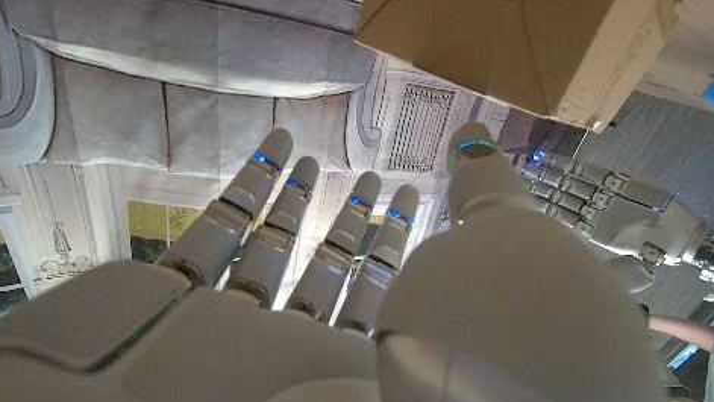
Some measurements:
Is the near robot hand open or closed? The near hand is open, with its fingers extended.
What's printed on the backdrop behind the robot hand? a sofa and panelled room scene
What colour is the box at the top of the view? brown
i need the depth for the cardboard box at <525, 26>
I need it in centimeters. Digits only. 16.9
